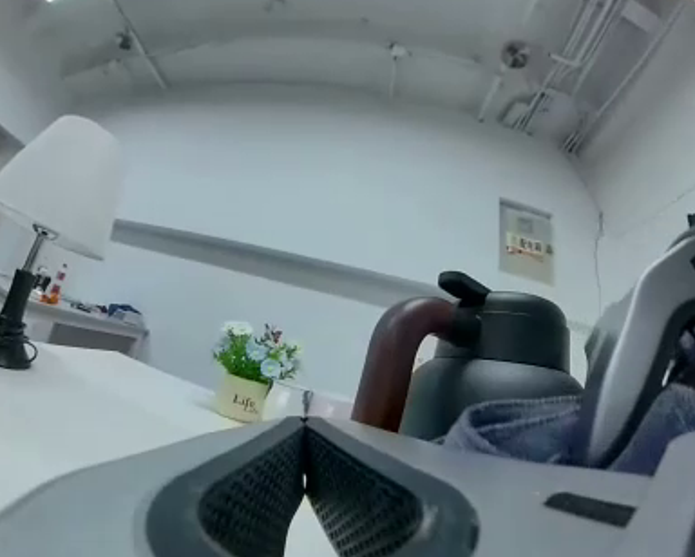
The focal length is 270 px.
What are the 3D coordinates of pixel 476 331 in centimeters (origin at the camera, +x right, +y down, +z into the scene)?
(8.6, 3.4, 17.5)

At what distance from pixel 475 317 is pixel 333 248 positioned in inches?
61.69

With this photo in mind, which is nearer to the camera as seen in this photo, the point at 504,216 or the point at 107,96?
the point at 504,216

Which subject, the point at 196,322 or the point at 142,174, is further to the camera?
the point at 142,174

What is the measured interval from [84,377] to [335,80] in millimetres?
2662

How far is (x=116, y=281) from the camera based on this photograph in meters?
1.675

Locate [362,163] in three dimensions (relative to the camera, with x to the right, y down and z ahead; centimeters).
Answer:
(12.6, -83.3, 191.9)

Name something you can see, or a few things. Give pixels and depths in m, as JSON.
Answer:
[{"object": "kettle", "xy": [502, 349], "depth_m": 0.162}]

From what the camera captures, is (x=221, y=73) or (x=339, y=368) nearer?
(x=339, y=368)

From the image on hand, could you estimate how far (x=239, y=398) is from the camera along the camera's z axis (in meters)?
0.450

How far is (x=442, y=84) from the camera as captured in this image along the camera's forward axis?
1.991 m

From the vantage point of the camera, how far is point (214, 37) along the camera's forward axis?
1753 millimetres

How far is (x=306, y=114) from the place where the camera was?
2043mm

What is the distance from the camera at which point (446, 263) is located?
5.694 ft

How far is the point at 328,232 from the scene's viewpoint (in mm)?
1750

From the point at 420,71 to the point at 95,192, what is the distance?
245.6cm

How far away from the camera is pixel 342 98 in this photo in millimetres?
2115

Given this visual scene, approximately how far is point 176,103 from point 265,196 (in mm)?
1588
